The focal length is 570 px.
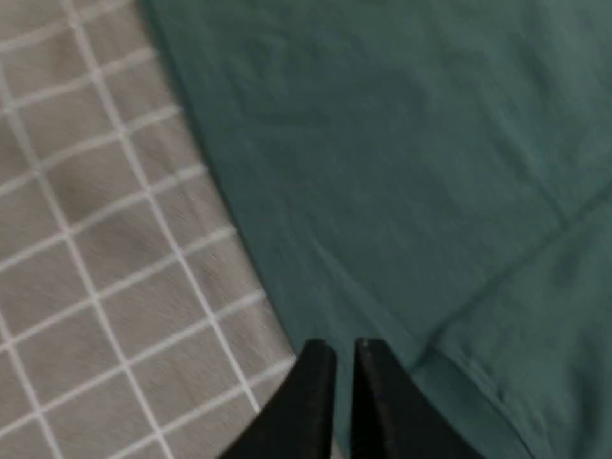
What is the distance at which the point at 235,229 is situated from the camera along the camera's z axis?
0.302 meters

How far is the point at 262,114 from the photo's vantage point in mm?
315

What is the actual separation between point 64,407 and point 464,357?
7.85 inches

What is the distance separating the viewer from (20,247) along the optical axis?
0.307 metres

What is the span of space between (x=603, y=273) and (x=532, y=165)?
2.58 inches

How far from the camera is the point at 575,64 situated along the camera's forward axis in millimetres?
310

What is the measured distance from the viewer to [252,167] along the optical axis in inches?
12.12

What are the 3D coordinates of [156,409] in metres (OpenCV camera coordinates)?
(-0.073, 0.088, 0.286)

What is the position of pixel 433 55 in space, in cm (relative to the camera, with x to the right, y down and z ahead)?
(7.1, -9.6, 31.6)

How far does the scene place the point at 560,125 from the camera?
11.90 inches

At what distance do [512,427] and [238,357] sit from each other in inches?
5.52

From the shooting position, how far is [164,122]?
0.318m

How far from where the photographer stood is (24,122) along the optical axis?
0.322 meters

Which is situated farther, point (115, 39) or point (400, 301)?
point (115, 39)

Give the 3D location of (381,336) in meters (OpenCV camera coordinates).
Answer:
(0.038, 0.053, 0.284)

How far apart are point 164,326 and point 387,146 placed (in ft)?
0.487

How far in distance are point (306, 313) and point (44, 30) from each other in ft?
0.717

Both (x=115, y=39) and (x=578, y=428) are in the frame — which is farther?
(x=115, y=39)

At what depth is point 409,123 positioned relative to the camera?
0.308m

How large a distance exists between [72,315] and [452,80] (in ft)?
0.768

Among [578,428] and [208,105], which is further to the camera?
[208,105]
